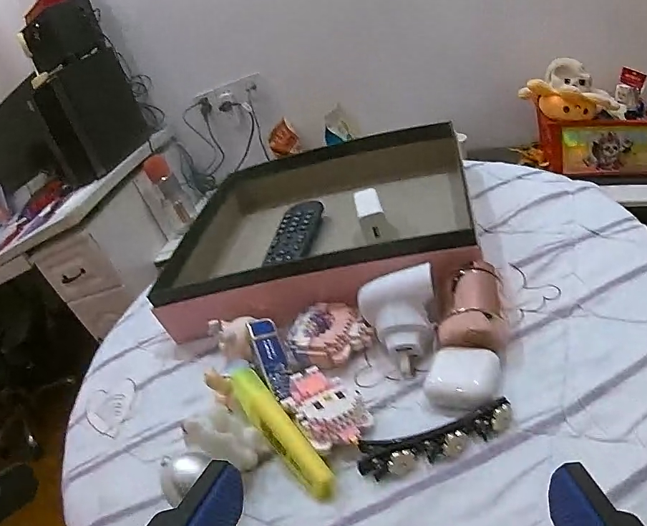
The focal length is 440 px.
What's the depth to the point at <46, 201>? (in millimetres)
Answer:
Relative to the camera, the point at <46, 201> sits at a depth of 1327 millimetres.
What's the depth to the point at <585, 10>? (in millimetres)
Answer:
Relative to the camera, the point at <585, 10> sits at a depth of 922 millimetres.
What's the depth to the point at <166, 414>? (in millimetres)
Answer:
Relative to the camera, the point at <166, 414> sits at a depth of 328 millimetres.
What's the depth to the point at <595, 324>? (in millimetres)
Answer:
Relative to the camera, the point at <595, 324> sits at a depth of 254 millimetres.
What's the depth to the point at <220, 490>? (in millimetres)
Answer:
Relative to the camera, the point at <220, 490> sits at a depth of 97 millimetres.
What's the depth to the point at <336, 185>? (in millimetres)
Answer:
Relative to the camera, the point at <336, 185> sits at a depth of 533 millimetres.
